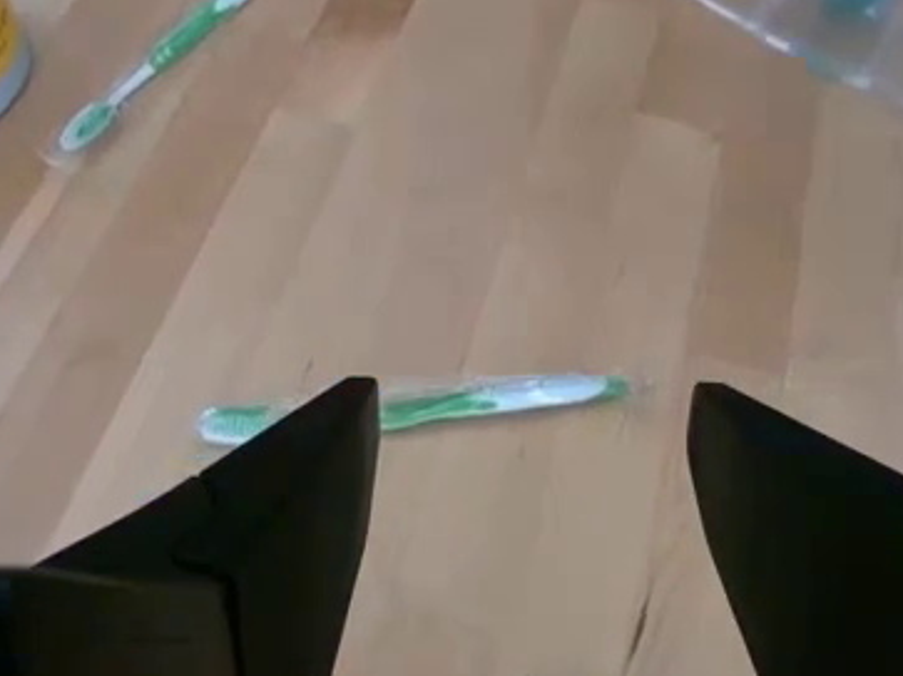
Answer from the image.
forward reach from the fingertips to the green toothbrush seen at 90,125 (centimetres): 31.9
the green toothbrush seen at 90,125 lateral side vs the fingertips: left
